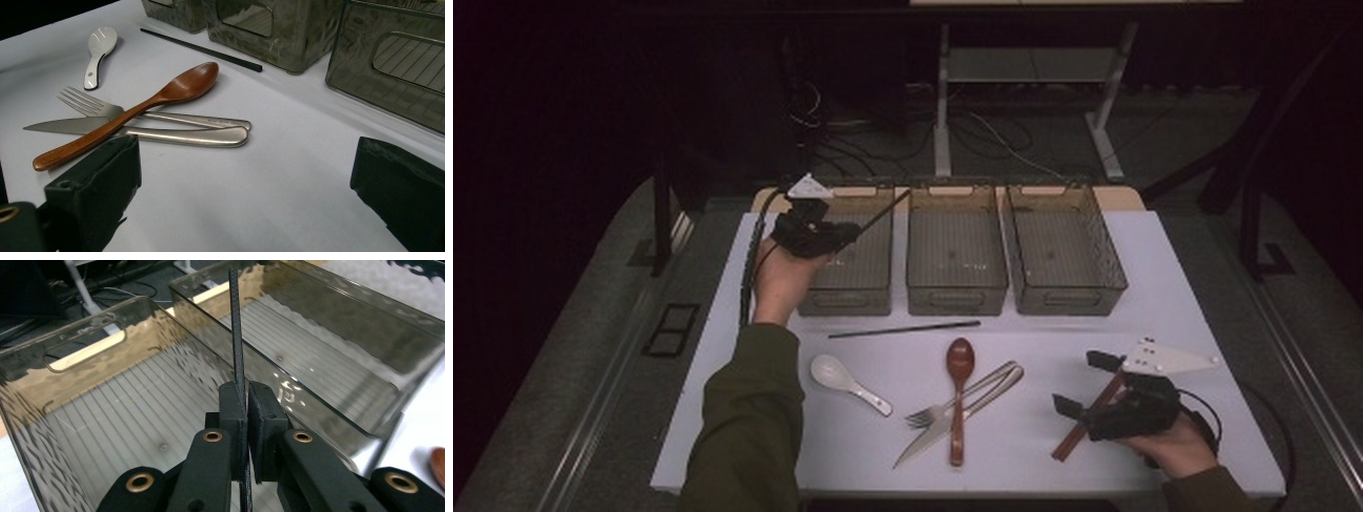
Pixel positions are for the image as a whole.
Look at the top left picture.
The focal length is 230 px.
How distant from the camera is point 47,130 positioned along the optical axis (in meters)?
0.224

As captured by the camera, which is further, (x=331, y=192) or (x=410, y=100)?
(x=410, y=100)

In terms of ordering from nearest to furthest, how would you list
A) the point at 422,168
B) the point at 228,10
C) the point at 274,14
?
1. the point at 422,168
2. the point at 274,14
3. the point at 228,10

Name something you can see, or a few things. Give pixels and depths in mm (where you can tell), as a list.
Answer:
- metal knife (137,131)
- wooden spoon (147,105): 213 mm

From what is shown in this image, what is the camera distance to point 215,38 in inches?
11.88

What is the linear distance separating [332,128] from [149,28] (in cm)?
32.9

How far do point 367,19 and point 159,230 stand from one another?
20.0 centimetres

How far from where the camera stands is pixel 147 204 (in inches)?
6.19

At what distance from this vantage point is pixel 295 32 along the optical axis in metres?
0.206

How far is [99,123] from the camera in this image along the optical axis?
0.707 feet

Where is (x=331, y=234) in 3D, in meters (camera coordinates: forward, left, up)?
(0.129, -0.062, -0.062)

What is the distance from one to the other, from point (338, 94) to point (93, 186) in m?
0.206

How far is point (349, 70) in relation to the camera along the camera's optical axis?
0.189m

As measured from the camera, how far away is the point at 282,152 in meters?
0.172

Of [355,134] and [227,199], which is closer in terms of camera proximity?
[227,199]

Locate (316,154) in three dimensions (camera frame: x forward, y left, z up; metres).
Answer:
(0.166, -0.069, -0.021)

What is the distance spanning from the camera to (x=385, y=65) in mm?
217

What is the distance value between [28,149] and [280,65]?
0.259 meters
